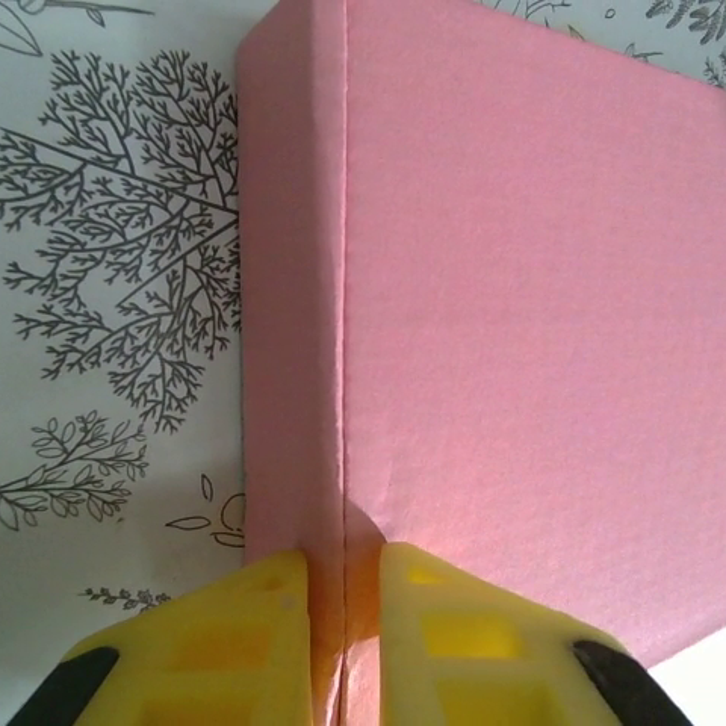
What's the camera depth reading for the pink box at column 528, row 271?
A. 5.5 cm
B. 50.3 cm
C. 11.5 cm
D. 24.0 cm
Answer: C
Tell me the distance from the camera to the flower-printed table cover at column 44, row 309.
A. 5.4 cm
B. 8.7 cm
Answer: B
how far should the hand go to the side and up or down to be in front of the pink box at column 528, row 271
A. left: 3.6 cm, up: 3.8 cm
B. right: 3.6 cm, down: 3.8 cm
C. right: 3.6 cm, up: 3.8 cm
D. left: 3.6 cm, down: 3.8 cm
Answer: C
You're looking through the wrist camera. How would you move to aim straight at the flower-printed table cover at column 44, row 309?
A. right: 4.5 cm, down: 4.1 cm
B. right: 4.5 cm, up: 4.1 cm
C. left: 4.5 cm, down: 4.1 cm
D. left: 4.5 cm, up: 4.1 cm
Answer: D
